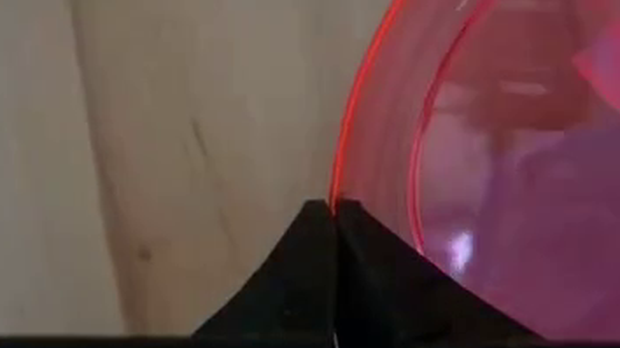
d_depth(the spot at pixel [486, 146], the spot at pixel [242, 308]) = 7.7 cm
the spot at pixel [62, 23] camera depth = 15.9 cm
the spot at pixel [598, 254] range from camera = 14.2 cm
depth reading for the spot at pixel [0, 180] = 16.0 cm
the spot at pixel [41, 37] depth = 15.9 cm
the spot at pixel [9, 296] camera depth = 16.0 cm
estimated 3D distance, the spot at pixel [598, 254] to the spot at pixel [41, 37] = 16.0 cm
